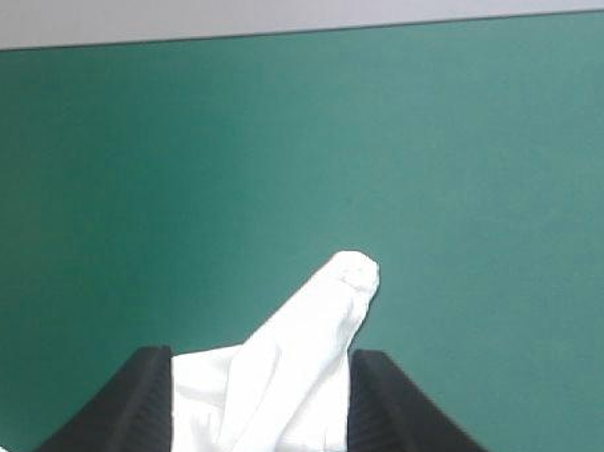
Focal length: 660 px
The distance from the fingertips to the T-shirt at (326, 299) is 29.2cm.
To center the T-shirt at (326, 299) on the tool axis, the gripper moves 4.4cm to the right and 11.7cm down.
